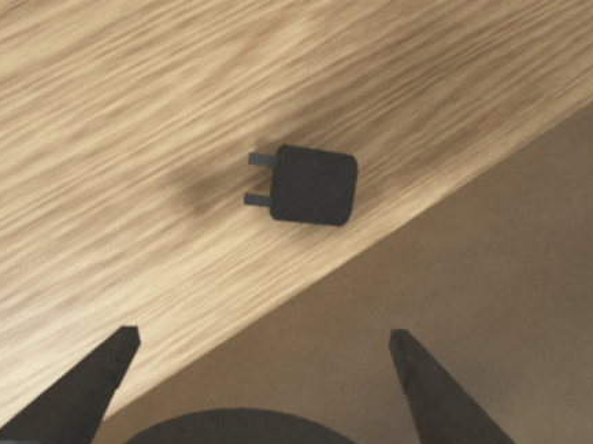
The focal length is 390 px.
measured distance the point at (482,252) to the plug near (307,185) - 248 mm
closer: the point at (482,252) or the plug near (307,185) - the plug near (307,185)
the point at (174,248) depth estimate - 216 mm
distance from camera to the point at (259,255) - 232 mm
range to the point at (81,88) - 193 mm
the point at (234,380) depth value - 382 mm
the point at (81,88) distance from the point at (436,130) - 206 mm
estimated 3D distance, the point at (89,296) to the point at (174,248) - 52 mm
